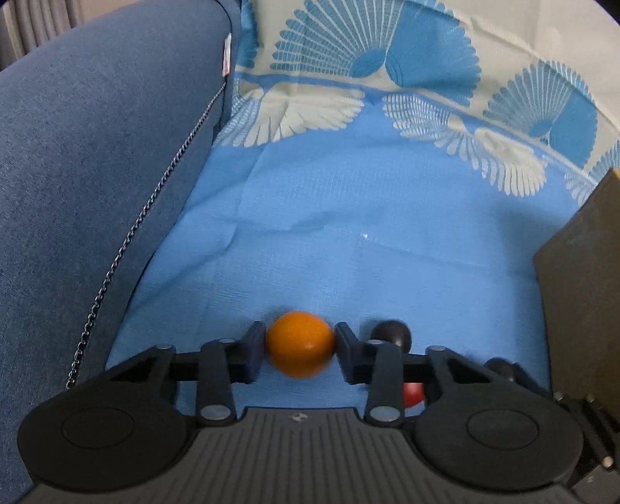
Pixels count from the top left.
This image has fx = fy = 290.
Prompt: Ignoring the half of the frame that the red fruit located at (x=414, y=394) is in, which half remains to look at, right or left?
Response: Left

Prompt: Should someone behind the camera, looking the same way, grab the red fruit located at (x=414, y=394) with their right or left hand if they want to reach across their body?
Response: Left

